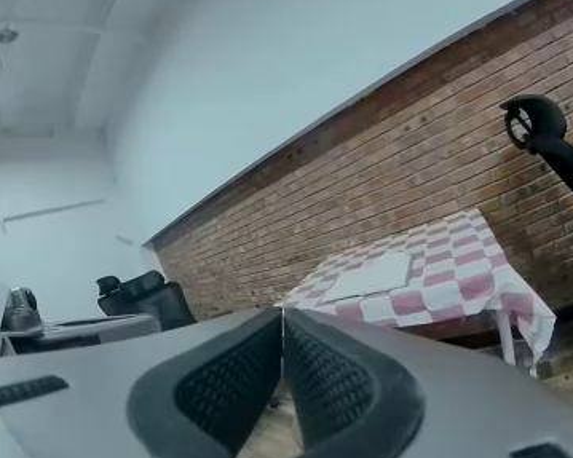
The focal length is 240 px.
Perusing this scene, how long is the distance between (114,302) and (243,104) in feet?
6.291

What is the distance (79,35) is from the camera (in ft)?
4.278

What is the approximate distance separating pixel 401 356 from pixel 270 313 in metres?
0.057

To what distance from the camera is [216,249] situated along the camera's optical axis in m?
2.008

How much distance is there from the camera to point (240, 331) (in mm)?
91

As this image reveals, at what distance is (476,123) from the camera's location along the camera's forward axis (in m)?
0.800

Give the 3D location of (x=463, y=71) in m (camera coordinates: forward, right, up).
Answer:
(0.750, 0.768, 0.644)

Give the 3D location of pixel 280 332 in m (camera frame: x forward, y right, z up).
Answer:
(0.109, -0.003, -0.048)

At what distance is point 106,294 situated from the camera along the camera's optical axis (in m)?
2.111

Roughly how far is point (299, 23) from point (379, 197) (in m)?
0.978

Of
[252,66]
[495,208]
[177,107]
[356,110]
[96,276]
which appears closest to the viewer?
[495,208]

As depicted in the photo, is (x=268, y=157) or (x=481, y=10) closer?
(x=481, y=10)

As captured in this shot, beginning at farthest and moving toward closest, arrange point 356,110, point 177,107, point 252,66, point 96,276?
point 96,276 → point 177,107 → point 252,66 → point 356,110

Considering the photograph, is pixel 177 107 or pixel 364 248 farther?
pixel 177 107

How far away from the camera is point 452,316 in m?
0.531

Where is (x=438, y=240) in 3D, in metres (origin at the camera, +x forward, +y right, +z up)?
(0.813, 0.557, -0.055)

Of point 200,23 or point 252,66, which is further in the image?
point 200,23

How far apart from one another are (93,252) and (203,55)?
2.455 m

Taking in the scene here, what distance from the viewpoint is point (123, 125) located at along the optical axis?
2255 millimetres

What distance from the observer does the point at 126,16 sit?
1.341 meters

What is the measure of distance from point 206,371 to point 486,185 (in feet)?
3.949

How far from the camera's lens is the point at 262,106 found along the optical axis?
120.9 cm

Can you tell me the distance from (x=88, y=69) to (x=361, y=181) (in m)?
2.761
